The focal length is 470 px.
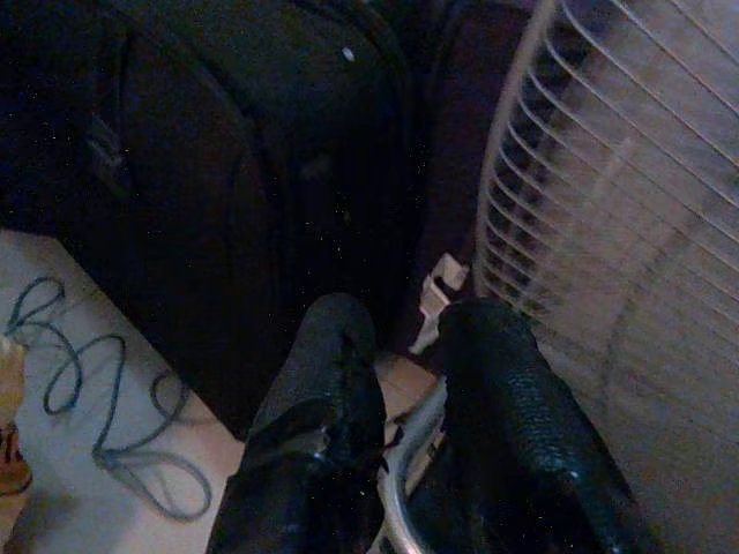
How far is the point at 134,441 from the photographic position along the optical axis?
701mm

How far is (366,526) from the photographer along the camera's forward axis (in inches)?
2.81

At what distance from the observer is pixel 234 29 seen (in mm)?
346

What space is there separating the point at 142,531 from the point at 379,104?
63.6 cm

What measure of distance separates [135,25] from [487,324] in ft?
1.25

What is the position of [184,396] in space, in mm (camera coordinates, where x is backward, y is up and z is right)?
(-755, -200, -297)

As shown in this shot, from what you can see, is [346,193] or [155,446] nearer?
[346,193]

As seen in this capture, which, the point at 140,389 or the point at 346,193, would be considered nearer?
the point at 346,193

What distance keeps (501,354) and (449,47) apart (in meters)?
0.42

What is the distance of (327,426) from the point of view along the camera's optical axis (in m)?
0.06

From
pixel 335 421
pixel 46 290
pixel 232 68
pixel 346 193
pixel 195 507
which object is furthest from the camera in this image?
pixel 46 290

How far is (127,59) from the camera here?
36.7 cm

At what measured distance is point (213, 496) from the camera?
2.202 ft

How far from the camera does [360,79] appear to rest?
1.227 feet

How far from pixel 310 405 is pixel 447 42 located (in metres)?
0.44

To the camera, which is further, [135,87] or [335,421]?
[135,87]

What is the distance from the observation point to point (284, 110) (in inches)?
13.19

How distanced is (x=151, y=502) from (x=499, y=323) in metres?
0.73

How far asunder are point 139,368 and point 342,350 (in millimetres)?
786

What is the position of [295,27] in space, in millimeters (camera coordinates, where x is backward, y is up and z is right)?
(-361, 189, -57)

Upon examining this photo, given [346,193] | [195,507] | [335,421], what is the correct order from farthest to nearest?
1. [195,507]
2. [346,193]
3. [335,421]

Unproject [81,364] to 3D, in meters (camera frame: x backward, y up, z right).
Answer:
(-0.740, -0.145, -0.454)

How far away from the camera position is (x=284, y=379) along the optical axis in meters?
0.07
